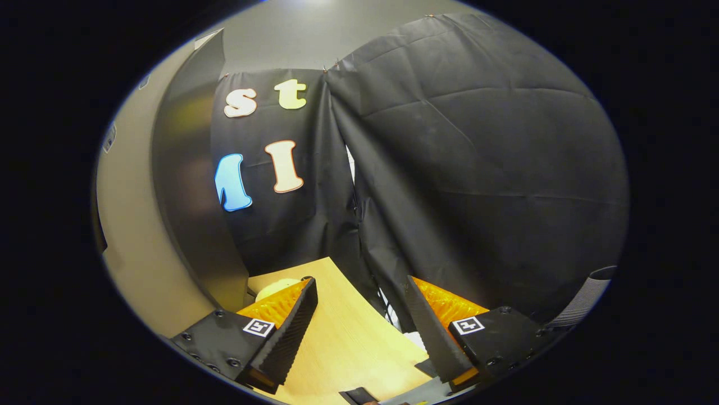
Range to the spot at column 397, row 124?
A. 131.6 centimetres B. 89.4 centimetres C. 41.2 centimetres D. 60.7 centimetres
D
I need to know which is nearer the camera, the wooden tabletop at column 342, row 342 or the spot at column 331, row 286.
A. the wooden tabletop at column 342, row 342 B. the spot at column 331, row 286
A
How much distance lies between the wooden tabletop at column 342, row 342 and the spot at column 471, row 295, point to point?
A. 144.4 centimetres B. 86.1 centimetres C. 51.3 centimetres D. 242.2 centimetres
C
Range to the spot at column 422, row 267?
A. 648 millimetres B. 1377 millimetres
A
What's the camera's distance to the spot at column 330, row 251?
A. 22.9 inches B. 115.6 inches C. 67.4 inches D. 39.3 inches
D
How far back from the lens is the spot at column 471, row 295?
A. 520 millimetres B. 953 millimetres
A
